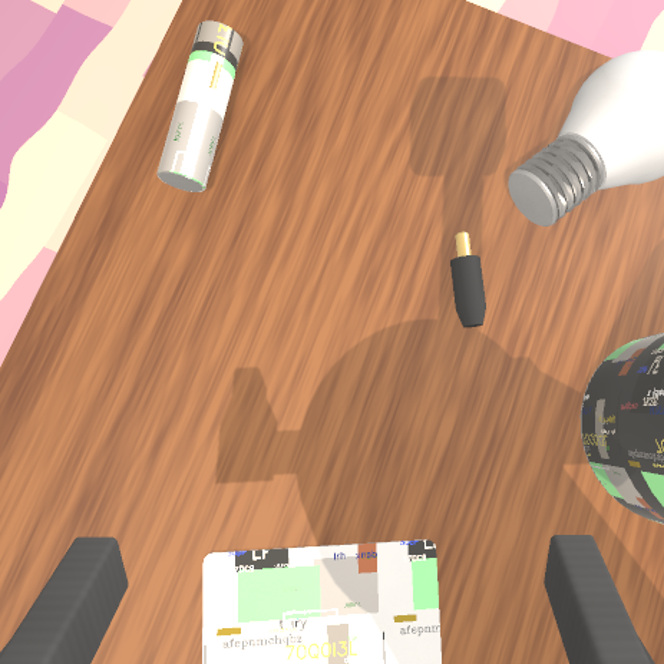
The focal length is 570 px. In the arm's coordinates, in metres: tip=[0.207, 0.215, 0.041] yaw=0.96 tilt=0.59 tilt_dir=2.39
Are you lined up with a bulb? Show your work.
Bulb: pixel (615, 134)
Spot straight below the gripper: (332, 496)
Offset right in the picture ~ 0.101 m
Offset up in the picture ~ 0.131 m
Picture right, in the arm's axes = (cos(yaw), sin(yaw)) = (cos(0.96), sin(0.96)) = (0.574, 0.819)
Picture up, in the arm's axes = (-sin(yaw), cos(yaw)) = (-0.819, 0.574)
Move = offset right * picture right + offset up * picture up = 0.101 * (0.574, 0.819) + 0.131 * (-0.819, 0.574) = (-0.049, 0.158) m
Goal = tip + move = (0.207, 0.215) + (-0.049, 0.158) = (0.158, 0.373) m
Distance to move = sqrt((-0.049)**2 + 0.158**2) = 0.165 m
Lined up (within 0.02 m)? 0.165 >= 0.02, so no
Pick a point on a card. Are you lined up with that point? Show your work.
Card: pixel (323, 605)
Spot straight below the gripper: (332, 496)
Offset right in the picture ~ -0.002 m
Offset up in the picture ~ -0.038 m
Picture right, in the arm's axes = (cos(yaw), sin(yaw)) = (cos(0.96), sin(0.96)) = (0.574, 0.819)
Picture up, in the arm's axes = (-sin(yaw), cos(yaw)) = (-0.819, 0.574)
Move = offset right * picture right + offset up * picture up = -0.002 * (0.574, 0.819) + (-0.038) * (-0.819, 0.574) = (0.030, -0.023) m
Goal = tip + move = (0.207, 0.215) + (0.030, -0.023) = (0.237, 0.192) m
Distance to move = sqrt(0.030**2 + (-0.023)**2) = 0.038 m
Lined up (within 0.02 m)? 0.038 >= 0.02, so no
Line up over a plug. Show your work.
Plug: pixel (468, 284)
Spot straight below the gripper: (332, 496)
Offset right in the picture ~ 0.052 m
Offset up in the picture ~ 0.081 m
Picture right, in the arm's axes = (cos(yaw), sin(yaw)) = (cos(0.96), sin(0.96)) = (0.574, 0.819)
Picture up, in the arm's axes = (-sin(yaw), cos(yaw)) = (-0.819, 0.574)
Move = offset right * picture right + offset up * picture up = 0.052 * (0.574, 0.819) + 0.081 * (-0.819, 0.574) = (-0.036, 0.089) m
Goal = tip + move = (0.207, 0.215) + (-0.036, 0.089) = (0.171, 0.304) m
Distance to move = sqrt((-0.036)**2 + 0.089**2) = 0.096 m
Already lined up (within 0.02 m)? 0.096 >= 0.02, so no
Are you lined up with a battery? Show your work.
Battery: pixel (201, 108)
Spot straight below the gripper: (332, 496)
Offset right in the picture ~ -0.051 m
Offset up in the picture ~ 0.146 m
Picture right, in the arm's axes = (cos(yaw), sin(yaw)) = (cos(0.96), sin(0.96)) = (0.574, 0.819)
Picture up, in the arm's axes = (-sin(yaw), cos(yaw)) = (-0.819, 0.574)
Move = offset right * picture right + offset up * picture up = -0.051 * (0.574, 0.819) + 0.146 * (-0.819, 0.574) = (-0.149, 0.042) m
Goal = tip + move = (0.207, 0.215) + (-0.149, 0.042) = (0.058, 0.257) m
Distance to move = sqrt((-0.149)**2 + 0.042**2) = 0.155 m
Lined up (within 0.02 m)? 0.155 >= 0.02, so no
